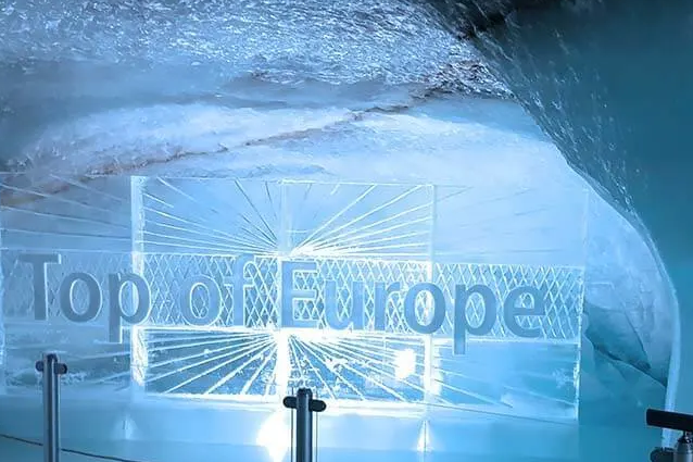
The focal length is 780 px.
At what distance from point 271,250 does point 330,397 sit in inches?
32.7

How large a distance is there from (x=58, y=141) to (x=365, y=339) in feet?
5.98

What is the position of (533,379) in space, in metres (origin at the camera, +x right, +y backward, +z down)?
(0.94, -3.93, 0.75)

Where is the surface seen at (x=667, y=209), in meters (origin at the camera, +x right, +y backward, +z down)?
(0.98, -2.36, -0.07)

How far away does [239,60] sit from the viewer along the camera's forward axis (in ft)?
10.2

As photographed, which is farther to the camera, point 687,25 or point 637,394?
point 637,394

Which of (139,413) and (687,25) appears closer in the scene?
(687,25)

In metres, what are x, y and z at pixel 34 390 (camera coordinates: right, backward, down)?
(-1.66, -4.25, 0.85)

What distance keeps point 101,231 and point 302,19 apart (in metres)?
1.96

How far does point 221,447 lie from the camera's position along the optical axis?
3.83 m

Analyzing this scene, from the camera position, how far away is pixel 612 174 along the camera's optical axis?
8.45ft

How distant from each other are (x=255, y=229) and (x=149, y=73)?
102cm

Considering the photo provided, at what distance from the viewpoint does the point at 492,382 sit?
396 centimetres

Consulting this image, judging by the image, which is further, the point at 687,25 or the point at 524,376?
the point at 524,376

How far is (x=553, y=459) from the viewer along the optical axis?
3825 mm

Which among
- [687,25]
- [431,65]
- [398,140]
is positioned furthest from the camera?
[398,140]

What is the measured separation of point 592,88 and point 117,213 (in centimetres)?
267

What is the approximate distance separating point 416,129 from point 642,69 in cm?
175

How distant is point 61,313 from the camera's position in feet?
13.6

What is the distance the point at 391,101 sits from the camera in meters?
3.49

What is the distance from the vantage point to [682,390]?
254cm

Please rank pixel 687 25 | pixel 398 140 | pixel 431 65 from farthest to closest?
pixel 398 140
pixel 431 65
pixel 687 25

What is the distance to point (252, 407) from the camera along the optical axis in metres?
4.13
